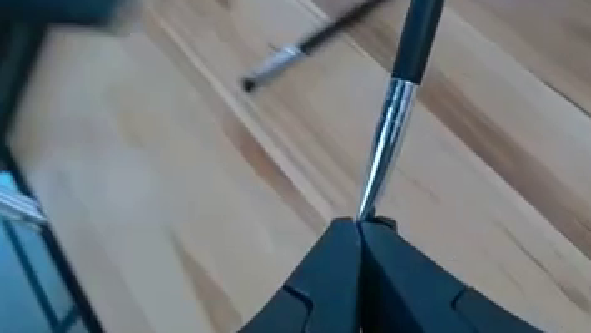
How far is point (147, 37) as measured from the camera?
40.7 centimetres

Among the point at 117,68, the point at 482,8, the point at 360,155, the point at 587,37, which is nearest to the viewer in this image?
the point at 587,37

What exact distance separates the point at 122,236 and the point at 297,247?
17.8 cm

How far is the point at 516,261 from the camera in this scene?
0.793ft

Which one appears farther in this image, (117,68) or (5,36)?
(5,36)

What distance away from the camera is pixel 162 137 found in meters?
0.399

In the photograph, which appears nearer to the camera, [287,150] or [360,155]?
[360,155]

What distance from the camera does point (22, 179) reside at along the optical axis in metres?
0.541

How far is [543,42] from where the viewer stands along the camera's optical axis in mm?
230

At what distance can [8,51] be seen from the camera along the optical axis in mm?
512

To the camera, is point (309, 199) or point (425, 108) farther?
point (309, 199)

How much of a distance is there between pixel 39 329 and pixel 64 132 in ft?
7.148

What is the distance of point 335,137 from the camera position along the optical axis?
301 millimetres

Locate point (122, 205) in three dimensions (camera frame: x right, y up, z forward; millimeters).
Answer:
(-136, -31, 433)

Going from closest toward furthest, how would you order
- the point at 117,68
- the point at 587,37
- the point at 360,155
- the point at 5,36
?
the point at 587,37 < the point at 360,155 < the point at 117,68 < the point at 5,36

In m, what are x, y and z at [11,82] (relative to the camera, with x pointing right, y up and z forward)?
(-0.273, 0.081, 0.524)

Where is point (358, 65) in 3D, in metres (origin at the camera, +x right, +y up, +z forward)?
(0.034, 0.055, 0.290)

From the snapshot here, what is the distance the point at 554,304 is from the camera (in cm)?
23.2

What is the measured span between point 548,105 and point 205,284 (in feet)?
0.812

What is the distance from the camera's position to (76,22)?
4.55 inches

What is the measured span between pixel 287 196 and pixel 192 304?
11.8cm

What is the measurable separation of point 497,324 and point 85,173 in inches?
17.69
